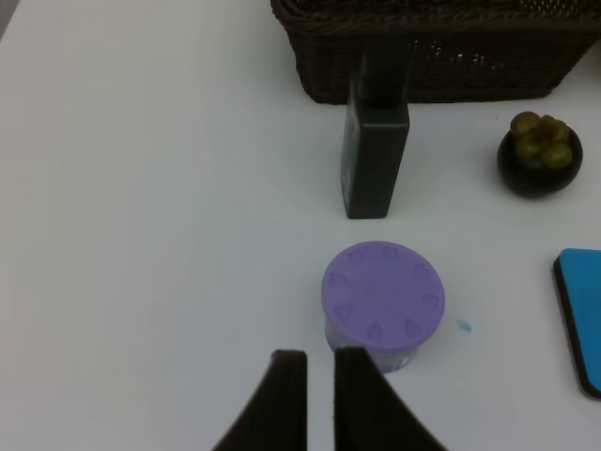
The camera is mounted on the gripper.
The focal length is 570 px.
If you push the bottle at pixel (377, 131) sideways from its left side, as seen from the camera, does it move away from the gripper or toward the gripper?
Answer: Away from the gripper.
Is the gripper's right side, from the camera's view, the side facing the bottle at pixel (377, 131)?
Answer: Yes.
